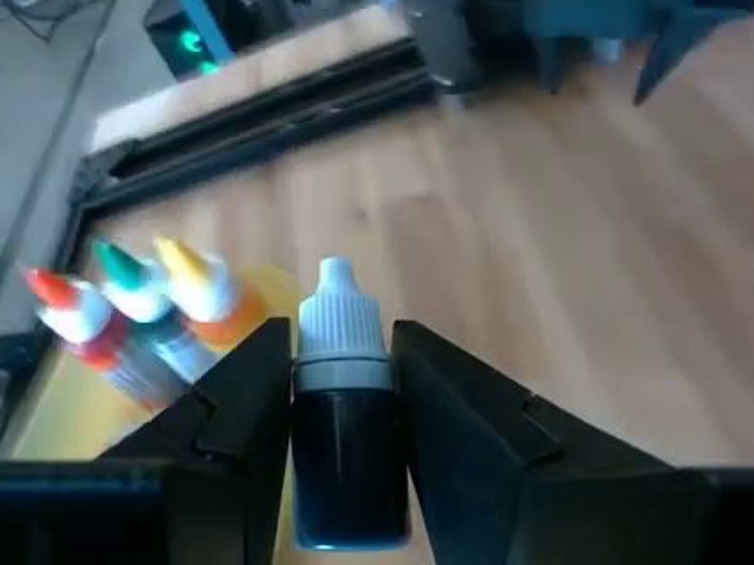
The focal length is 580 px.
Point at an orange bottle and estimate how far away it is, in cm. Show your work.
Position in the image: (220, 303)
Edges: (181, 309), (225, 265)
Apparent span = sqrt((225 - 181)**2 + (309 - 265)**2) = 62 px
Real span ~ 2.7 cm
Depth = focal length * real span / apparent span = 580 * 2.7 / 62 = 25.3 cm
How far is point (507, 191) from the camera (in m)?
0.346
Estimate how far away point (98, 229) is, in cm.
49.0
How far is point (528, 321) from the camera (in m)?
0.287
